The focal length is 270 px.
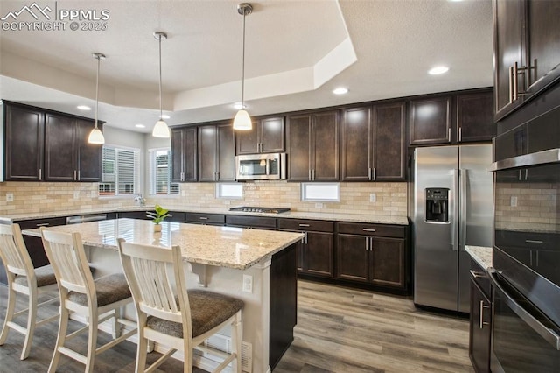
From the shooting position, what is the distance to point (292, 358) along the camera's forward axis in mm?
2080

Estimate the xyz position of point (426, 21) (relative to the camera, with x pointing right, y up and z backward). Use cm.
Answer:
(99, 112, -181)

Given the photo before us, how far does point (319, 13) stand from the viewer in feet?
7.11

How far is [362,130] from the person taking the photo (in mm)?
3676

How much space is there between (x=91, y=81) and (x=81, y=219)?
6.69ft

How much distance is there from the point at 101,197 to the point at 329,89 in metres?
4.65

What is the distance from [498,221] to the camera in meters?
1.33

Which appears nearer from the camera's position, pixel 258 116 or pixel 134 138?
pixel 258 116

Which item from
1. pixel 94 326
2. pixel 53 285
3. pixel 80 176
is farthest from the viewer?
pixel 80 176

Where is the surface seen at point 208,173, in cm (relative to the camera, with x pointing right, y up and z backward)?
(-129, 23, -483)

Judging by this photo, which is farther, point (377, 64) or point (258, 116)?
point (258, 116)

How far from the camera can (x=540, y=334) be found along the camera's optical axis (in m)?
0.92

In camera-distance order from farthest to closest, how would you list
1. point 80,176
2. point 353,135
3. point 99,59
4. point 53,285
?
point 80,176 > point 353,135 > point 99,59 > point 53,285

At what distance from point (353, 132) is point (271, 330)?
278cm

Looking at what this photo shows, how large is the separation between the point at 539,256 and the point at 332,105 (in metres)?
3.16

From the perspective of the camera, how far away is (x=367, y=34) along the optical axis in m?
1.97

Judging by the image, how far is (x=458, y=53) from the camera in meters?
2.25

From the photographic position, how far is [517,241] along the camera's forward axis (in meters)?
1.14

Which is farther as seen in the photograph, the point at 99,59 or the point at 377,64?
the point at 99,59

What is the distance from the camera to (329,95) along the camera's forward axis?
3369 mm

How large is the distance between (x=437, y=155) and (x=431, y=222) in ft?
2.37

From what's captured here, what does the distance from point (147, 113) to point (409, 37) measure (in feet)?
12.4

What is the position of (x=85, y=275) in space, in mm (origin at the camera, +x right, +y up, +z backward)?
(-1229, -561, -1683)
